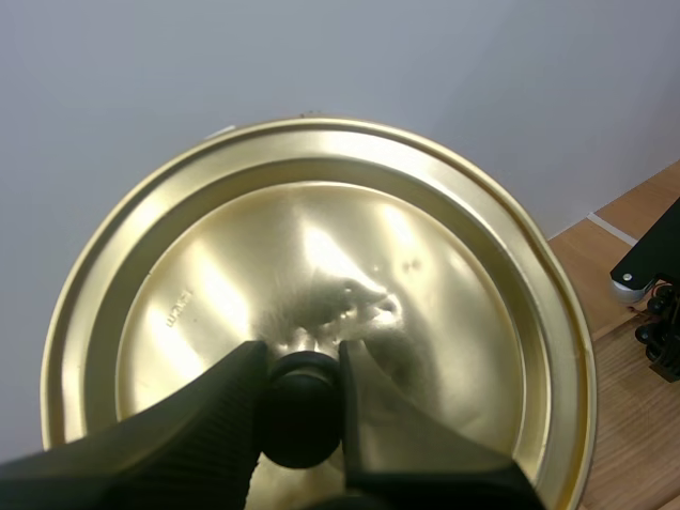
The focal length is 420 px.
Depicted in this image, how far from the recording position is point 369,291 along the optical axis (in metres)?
0.14

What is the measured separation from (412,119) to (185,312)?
0.989 ft

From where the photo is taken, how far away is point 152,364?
147mm

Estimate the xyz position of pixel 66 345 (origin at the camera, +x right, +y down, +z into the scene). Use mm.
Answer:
(-94, 31, 143)

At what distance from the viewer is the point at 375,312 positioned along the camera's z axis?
14.4 centimetres

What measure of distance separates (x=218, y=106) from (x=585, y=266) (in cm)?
50.4

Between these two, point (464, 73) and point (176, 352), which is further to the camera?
point (464, 73)

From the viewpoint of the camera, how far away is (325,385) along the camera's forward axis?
11.1 centimetres

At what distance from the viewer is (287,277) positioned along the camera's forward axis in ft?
0.48

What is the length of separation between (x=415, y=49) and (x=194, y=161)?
0.27 meters

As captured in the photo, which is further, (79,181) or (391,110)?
(391,110)

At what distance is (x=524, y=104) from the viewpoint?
1.400ft

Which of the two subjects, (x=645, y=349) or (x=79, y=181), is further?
(x=645, y=349)

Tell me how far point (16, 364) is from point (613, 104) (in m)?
0.68

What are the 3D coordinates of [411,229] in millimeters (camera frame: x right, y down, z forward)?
(25, -9, 147)

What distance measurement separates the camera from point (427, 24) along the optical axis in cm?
33.4

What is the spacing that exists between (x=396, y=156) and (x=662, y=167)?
66.8cm

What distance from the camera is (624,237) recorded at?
56.1 cm

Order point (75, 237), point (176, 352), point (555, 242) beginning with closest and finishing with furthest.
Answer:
1. point (176, 352)
2. point (75, 237)
3. point (555, 242)

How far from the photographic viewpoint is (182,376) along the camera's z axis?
0.474 ft

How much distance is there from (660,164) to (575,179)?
0.592ft

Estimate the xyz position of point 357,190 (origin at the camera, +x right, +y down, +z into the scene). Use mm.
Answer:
(6, -23, 150)

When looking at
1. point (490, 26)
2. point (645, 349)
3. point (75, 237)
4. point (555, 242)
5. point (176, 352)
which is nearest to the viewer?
point (176, 352)
